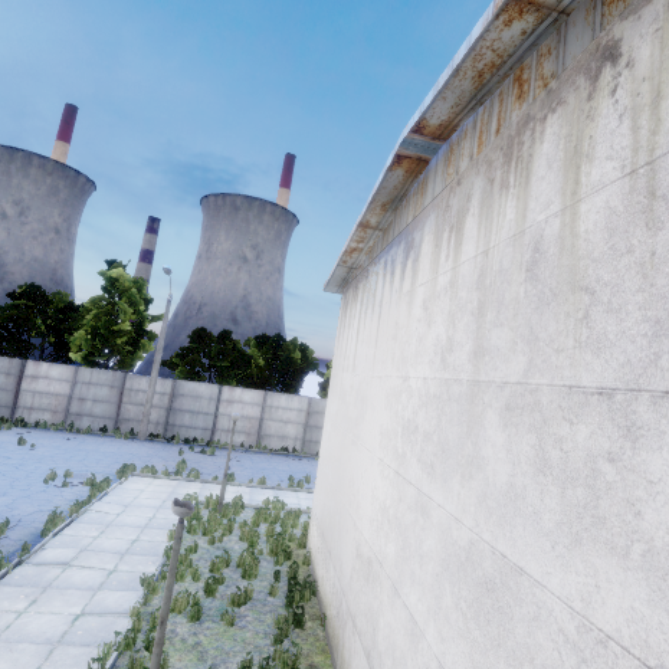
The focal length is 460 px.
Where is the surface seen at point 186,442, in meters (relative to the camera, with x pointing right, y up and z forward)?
(-8.95, -6.48, 28.85)

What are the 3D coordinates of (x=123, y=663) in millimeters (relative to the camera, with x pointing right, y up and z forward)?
(-3509, -5474, 8155)

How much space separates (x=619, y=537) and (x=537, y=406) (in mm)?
1102

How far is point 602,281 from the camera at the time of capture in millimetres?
2978

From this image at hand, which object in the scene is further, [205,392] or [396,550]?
[205,392]

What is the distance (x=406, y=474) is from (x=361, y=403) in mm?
3405

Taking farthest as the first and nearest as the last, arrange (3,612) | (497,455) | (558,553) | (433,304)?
(3,612) → (433,304) → (497,455) → (558,553)

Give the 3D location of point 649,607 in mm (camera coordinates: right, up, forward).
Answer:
(1604, -1380, 2350)

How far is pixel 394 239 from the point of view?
8893 mm

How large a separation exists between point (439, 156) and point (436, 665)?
6382 millimetres

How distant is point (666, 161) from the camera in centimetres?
256

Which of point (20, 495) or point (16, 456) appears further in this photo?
point (16, 456)

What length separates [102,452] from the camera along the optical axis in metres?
23.8

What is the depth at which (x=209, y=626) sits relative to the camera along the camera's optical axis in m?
9.56

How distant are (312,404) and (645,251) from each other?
29.0 metres

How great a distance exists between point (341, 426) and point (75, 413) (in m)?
23.8

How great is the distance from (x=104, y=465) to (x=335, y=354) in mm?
13427

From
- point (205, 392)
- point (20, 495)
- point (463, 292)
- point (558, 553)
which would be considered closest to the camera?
point (558, 553)

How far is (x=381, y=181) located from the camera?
8.09 metres

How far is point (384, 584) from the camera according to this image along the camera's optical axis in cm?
651

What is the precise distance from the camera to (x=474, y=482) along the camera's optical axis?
14.3 feet

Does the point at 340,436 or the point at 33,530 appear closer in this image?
the point at 340,436

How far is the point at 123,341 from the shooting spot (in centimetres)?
3050
